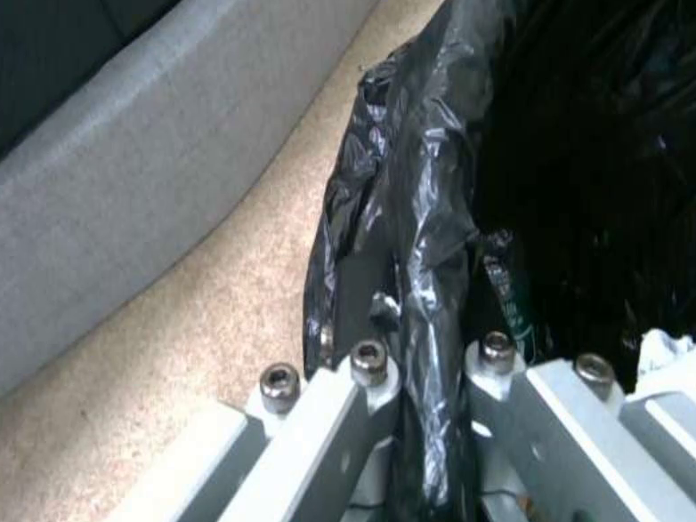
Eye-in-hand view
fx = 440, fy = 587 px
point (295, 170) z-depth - 559 millimetres
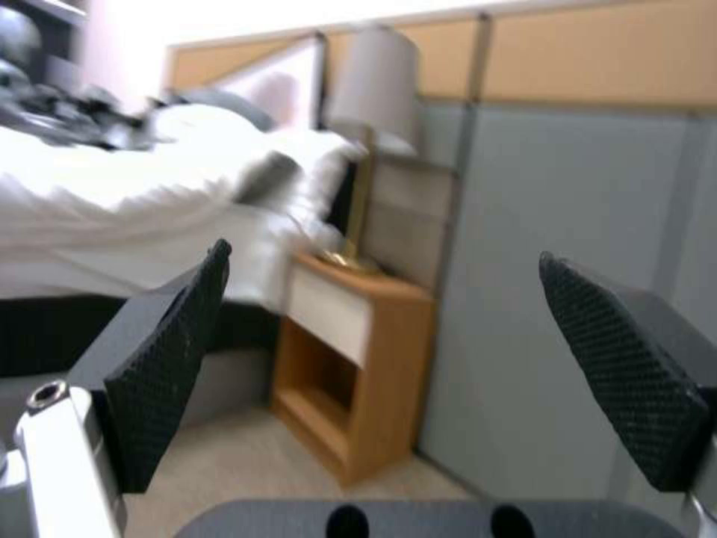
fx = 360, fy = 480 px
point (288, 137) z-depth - 1429 millimetres
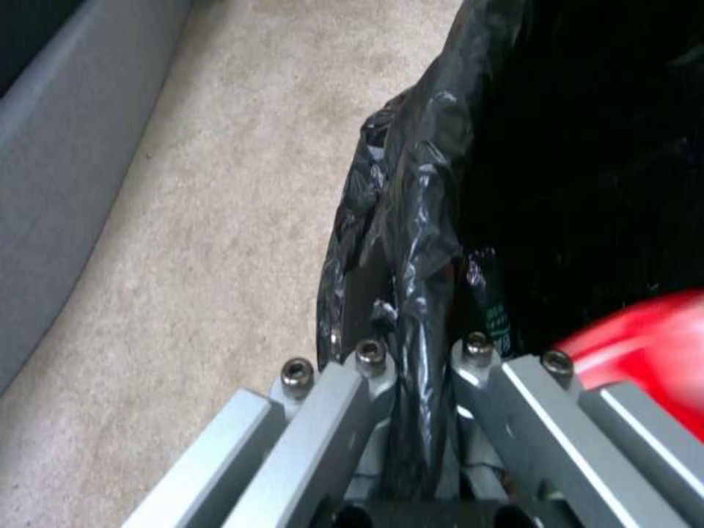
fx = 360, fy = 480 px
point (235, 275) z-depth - 524 millimetres
